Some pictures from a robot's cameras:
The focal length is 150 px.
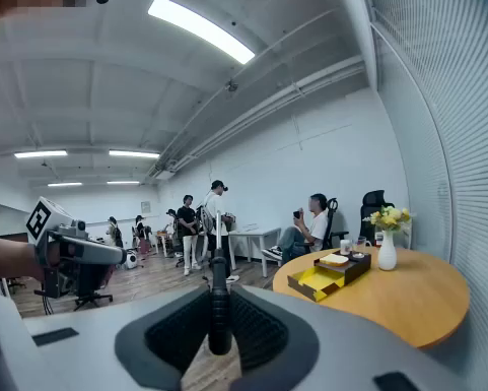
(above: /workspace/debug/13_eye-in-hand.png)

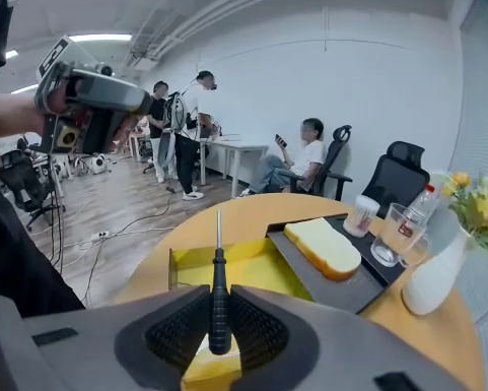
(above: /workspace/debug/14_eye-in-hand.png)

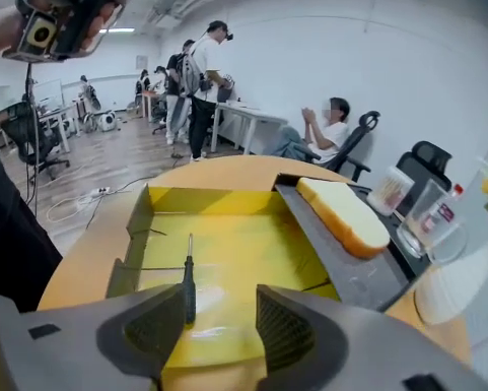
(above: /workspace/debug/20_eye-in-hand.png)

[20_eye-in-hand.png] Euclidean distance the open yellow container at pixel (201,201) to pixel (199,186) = 0.09 metres
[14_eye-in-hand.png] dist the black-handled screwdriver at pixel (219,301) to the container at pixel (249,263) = 0.21 metres
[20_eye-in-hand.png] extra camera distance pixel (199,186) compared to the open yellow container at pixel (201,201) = 0.08 metres
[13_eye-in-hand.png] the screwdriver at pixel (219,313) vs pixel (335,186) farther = pixel (335,186)
